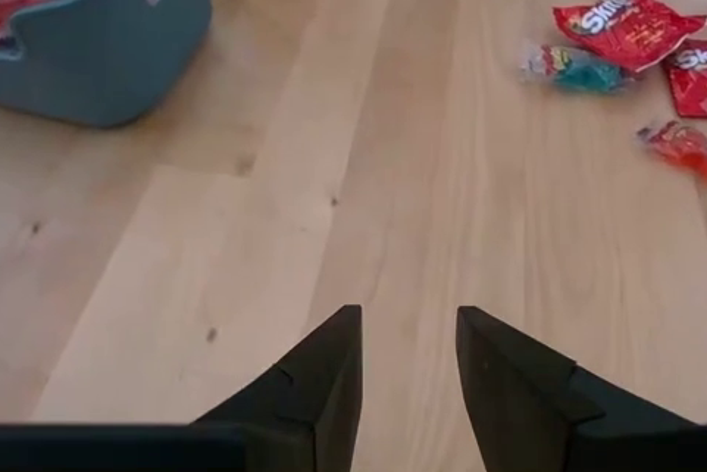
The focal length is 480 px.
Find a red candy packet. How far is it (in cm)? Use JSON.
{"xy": [631, 30], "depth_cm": 29.0}
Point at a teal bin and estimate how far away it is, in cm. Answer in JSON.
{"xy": [109, 40], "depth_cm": 20.5}
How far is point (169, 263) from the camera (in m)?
0.21
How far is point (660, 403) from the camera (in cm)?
19.7
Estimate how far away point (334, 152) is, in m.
0.25
